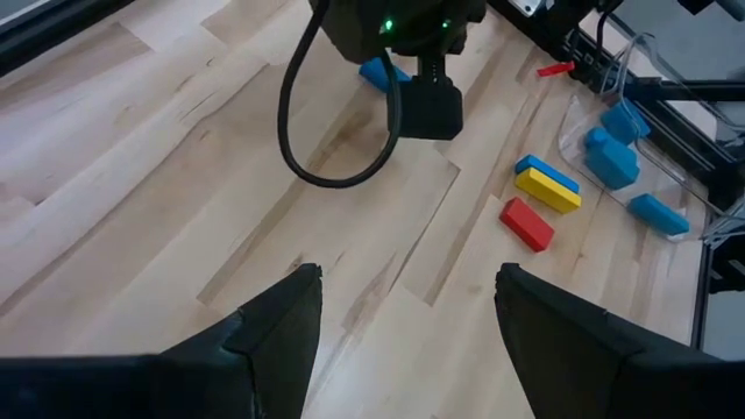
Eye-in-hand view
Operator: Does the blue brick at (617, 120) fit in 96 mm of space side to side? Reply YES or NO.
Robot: YES
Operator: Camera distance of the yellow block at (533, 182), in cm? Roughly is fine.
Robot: Roughly 44 cm
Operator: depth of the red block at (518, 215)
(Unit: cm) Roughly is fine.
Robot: Roughly 42 cm
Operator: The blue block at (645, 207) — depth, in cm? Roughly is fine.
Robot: Roughly 49 cm
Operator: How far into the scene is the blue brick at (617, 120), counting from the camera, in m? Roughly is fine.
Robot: Roughly 0.52 m
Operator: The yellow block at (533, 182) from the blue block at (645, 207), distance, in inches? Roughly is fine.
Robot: Roughly 7 in
